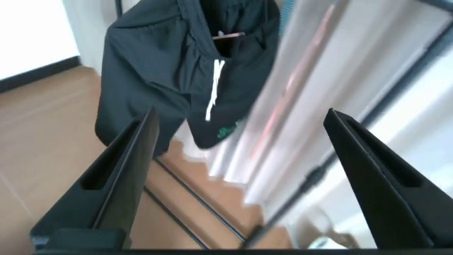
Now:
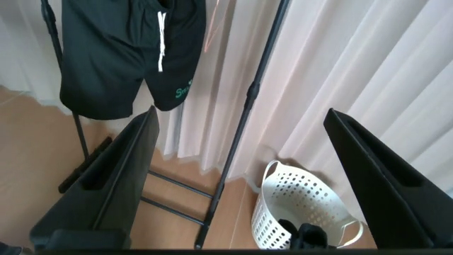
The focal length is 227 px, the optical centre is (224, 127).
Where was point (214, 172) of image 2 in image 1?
[256, 209]
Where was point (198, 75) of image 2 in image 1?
[260, 115]
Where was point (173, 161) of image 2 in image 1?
[217, 183]
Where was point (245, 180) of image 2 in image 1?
[288, 232]
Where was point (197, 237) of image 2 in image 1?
out of view
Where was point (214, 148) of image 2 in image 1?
[260, 188]
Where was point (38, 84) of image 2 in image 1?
hidden
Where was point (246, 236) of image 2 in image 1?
out of view
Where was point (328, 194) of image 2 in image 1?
out of view
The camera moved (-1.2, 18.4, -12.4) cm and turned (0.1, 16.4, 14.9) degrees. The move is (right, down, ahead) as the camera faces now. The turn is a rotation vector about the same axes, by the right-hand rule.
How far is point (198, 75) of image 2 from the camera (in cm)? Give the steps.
In image 1: (260, 115)
Lens distortion: small
Without the rotation = (260, 115) rotated by (-0.1, -16.4, -14.9) degrees = (191, 115)
Shift in y = 115 - 75 = 40 px
Pixels from centre = 115 - 127 = -12 px
Depth = (focal length × move down - pixels from centre × move ahead) / shift = (227 × 18.4 - (-12) × (-12.4)) / 40 = (4176.8 - 148.8) / 40 = 4028 / 40 = 100.7 cm
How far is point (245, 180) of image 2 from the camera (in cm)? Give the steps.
In image 1: (288, 232)
Lens distortion: small
Without the rotation = (288, 232) rotated by (-0.1, -16.4, -14.9) degrees = (245, 216)
Shift in y = 216 - 180 = 36 px
Pixels from centre = 216 - 127 = 89 px
Depth = (focal length × move down - pixels from centre × move ahead) / shift = (227 × 18.4 - 89 × (-12.4)) / 36 = (4176.8 - (-1103.6)) / 36 = 5280.4 / 36 = 146.7 cm
